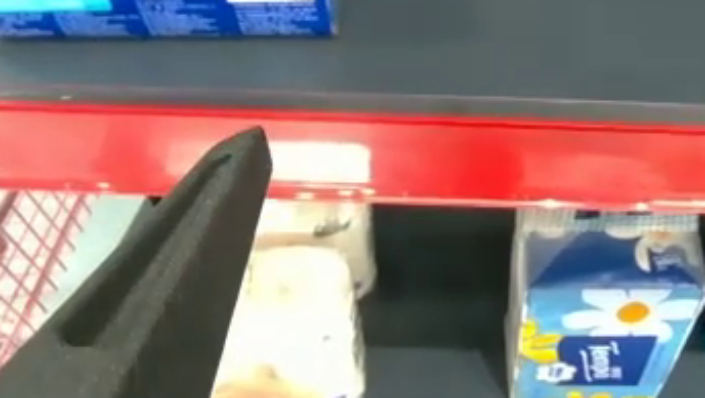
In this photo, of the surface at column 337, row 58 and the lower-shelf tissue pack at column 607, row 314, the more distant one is the lower-shelf tissue pack at column 607, row 314.
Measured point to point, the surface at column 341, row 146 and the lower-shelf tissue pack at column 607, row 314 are 29.2 cm apart.
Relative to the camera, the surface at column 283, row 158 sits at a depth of 28.7 cm.
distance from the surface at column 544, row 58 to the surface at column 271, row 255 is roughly 33.4 cm
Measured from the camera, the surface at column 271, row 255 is 57.1 cm away.
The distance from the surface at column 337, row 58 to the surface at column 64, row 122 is 11.5 cm.
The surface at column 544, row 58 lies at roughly 29.2 cm from the camera.
